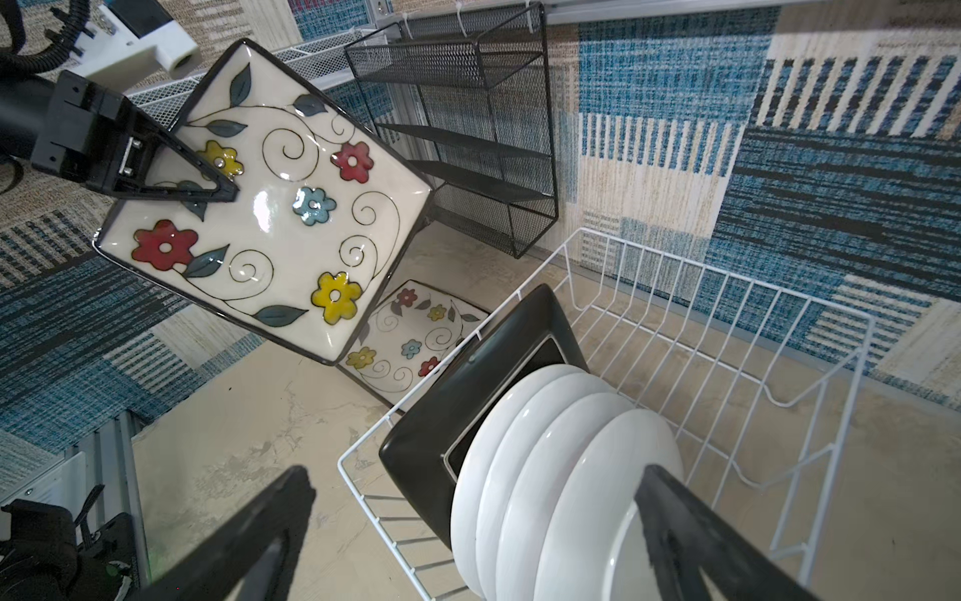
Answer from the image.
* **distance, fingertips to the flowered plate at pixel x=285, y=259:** 12.0 in
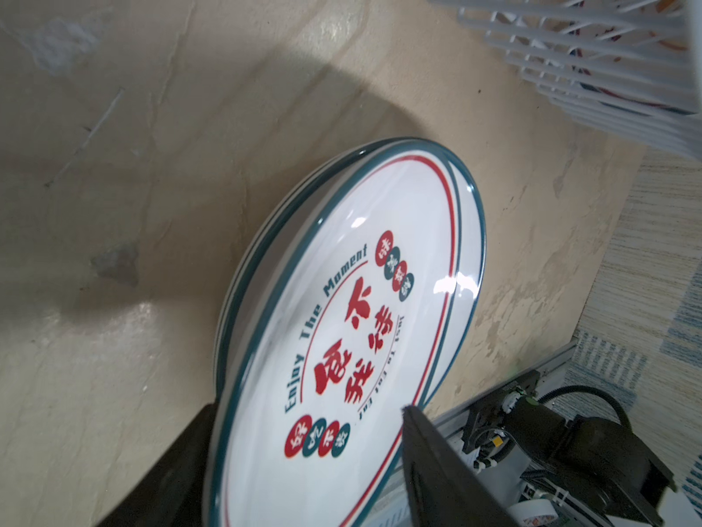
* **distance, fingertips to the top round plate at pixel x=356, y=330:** 2.8 in
